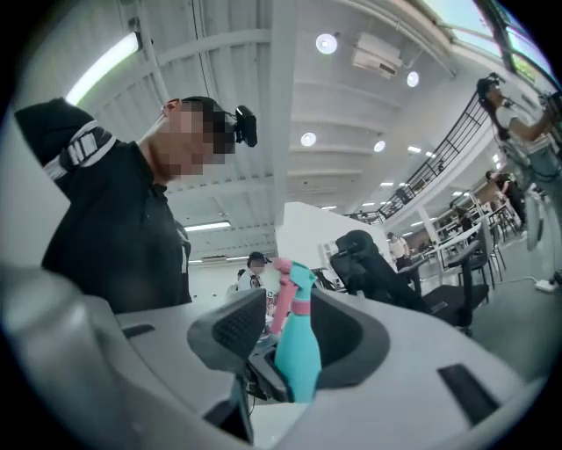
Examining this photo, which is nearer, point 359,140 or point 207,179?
point 207,179

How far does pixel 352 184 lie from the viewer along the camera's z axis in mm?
5864

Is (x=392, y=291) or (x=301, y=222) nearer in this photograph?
(x=392, y=291)

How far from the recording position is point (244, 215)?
3268 millimetres

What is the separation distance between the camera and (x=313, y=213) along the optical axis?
15.138ft

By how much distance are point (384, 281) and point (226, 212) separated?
3.14 m

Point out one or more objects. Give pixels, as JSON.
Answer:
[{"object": "bottle", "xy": [296, 351]}]

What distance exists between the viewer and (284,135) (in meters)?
1.42

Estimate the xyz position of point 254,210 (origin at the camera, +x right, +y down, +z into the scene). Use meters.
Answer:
(-0.753, -0.329, 3.131)

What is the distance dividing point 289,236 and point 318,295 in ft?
12.33

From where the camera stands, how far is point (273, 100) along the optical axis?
104.5cm

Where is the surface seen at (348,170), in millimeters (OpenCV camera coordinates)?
(2755, -2343, 5301)

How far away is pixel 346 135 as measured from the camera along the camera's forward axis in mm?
4026

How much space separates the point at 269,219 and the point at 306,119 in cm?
331.1

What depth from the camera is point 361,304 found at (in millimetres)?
67

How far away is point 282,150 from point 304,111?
9.777 feet

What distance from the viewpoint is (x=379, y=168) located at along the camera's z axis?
4809 millimetres

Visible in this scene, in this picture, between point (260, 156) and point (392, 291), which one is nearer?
point (392, 291)
